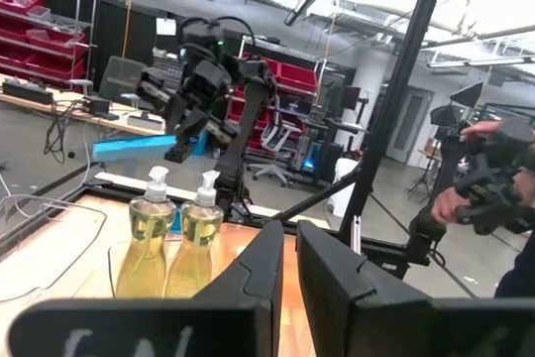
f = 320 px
(1) Estimate how much forward motion is left before the fingertips draw level with the bottle seen at [153, 208]. (Unit: cm)
Solution: 28.7 cm
(2) The bottle seen at [153, 208] right of the gripper?
Solution: no
